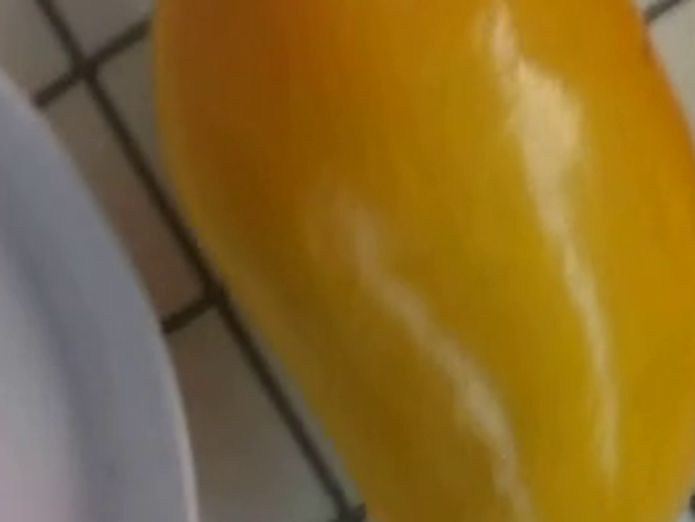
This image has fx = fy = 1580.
point-to-point distance point <201, 309>–the mango @ <446, 154>: 0.068 m
the mango @ <446, 154> depth estimate: 0.191 m
deeper object, point <127, 151> vs point <538, 504>: Point <127, 151>
d_depth(point <38, 51>, point <396, 54>): 0.057 m
nearer of point <201, 309> and point <604, 478>: Point <604, 478>
